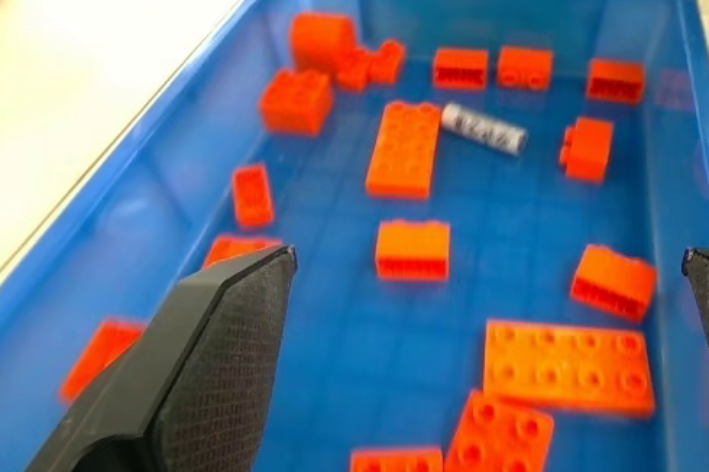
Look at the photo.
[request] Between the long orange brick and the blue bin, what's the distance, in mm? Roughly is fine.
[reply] 141 mm
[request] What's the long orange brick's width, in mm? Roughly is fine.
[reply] 30 mm
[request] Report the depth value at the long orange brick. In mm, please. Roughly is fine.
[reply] 289 mm
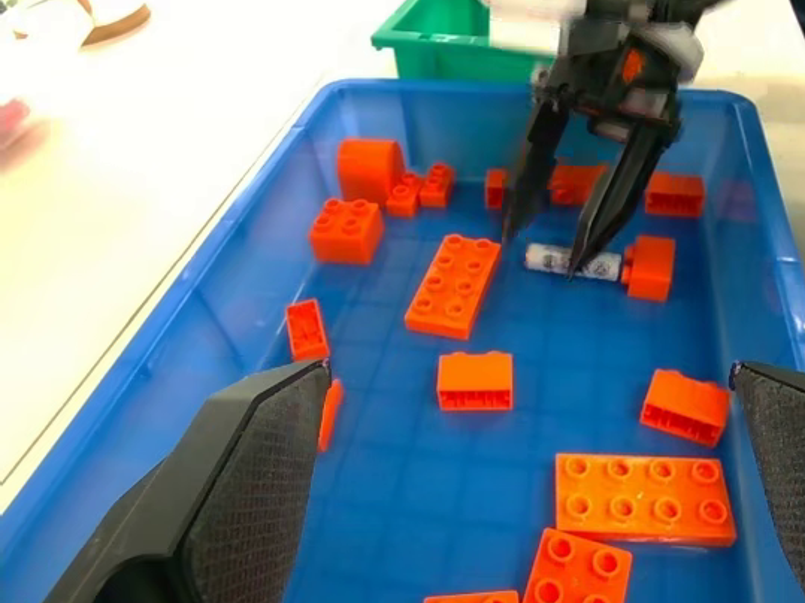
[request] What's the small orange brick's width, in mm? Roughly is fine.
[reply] 23 mm
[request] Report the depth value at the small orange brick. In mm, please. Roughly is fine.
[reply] 277 mm
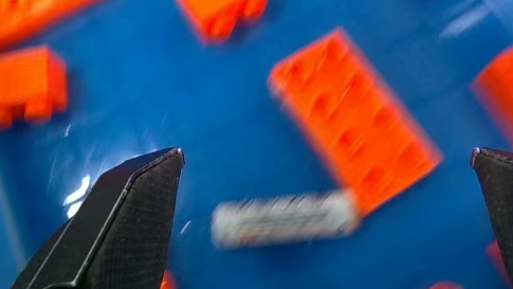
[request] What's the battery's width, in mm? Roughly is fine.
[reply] 16 mm
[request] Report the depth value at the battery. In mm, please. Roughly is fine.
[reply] 141 mm
